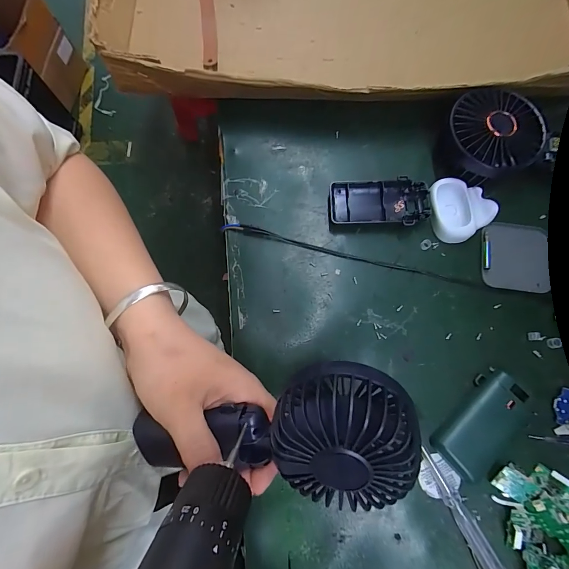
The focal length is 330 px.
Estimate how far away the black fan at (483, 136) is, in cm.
31.5
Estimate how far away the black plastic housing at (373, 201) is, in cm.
32.3
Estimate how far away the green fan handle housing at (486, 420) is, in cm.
27.0
